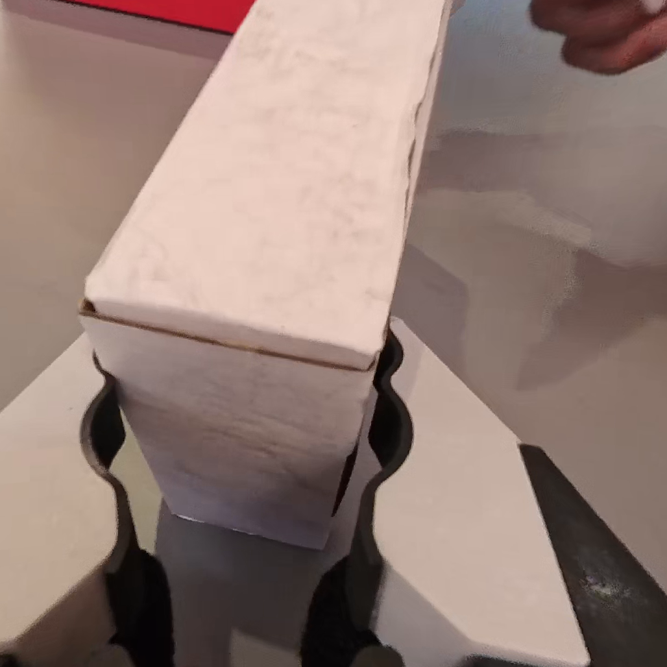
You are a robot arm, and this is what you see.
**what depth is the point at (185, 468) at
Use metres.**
It's roughly 0.128 m from the lens.

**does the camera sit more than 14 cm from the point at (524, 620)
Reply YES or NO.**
NO.

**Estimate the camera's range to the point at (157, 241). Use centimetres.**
Approximately 9.2 cm.

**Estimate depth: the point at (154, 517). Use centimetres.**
Maybe 16.2 cm.

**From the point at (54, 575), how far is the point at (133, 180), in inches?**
roughly 9.5 in

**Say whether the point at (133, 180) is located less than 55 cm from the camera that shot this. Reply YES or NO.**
YES.

